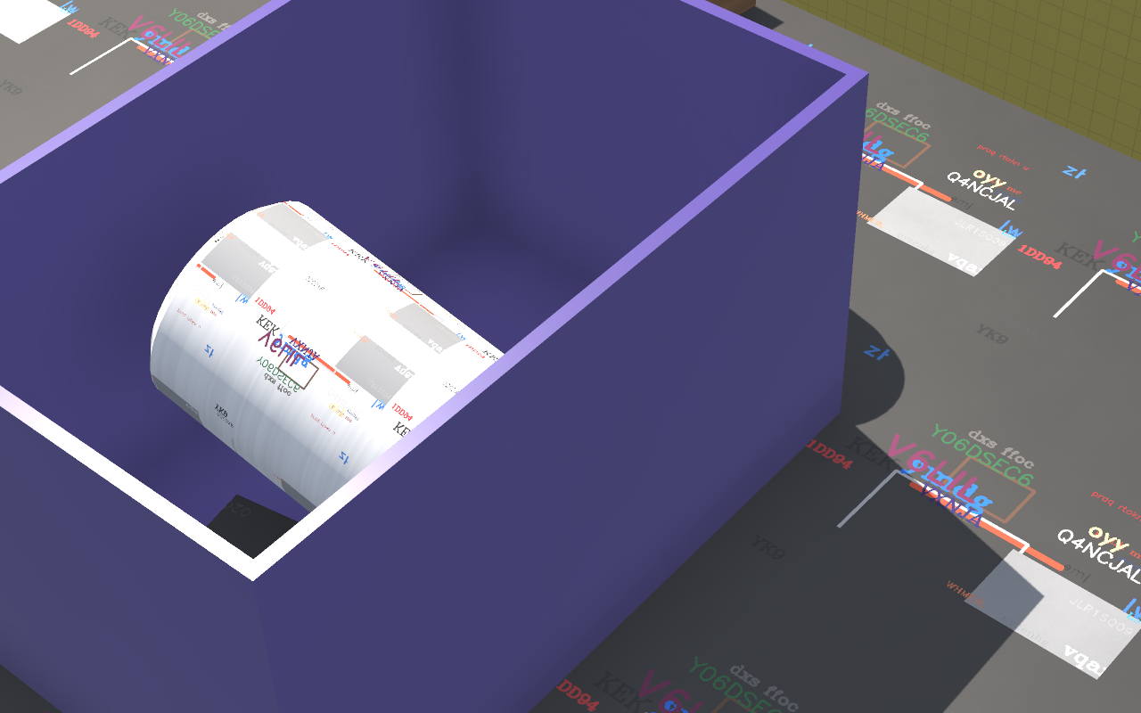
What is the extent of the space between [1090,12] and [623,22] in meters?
0.467

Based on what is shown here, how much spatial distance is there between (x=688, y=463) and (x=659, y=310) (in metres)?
0.090

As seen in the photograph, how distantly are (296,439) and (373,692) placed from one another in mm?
103

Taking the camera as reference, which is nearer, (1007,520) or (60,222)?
(60,222)

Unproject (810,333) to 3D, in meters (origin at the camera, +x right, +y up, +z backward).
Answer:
(0.091, 0.009, -0.817)

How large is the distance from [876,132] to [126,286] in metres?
0.381

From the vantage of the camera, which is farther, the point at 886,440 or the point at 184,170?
the point at 886,440

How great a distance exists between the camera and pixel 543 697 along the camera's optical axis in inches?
30.47

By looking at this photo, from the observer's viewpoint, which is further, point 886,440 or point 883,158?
point 883,158

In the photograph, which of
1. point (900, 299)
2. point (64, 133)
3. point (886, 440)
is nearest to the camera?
point (64, 133)

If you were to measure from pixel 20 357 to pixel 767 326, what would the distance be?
27.0 centimetres

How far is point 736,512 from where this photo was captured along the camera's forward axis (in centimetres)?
83.6

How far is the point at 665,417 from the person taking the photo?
0.751 meters

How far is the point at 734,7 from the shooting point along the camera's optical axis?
107.0cm

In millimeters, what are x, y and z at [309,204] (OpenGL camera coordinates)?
(-105, 61, -863)

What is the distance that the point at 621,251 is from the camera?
2.961ft

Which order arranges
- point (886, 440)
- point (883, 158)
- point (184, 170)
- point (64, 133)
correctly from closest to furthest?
point (64, 133)
point (184, 170)
point (886, 440)
point (883, 158)

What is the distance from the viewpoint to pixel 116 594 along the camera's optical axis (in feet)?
2.203

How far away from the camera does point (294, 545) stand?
0.604m

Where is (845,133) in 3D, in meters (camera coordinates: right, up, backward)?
(0.098, 0.079, -0.764)

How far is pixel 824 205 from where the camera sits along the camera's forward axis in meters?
0.777

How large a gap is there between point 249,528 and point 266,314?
0.096 meters

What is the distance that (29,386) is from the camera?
30.74 inches
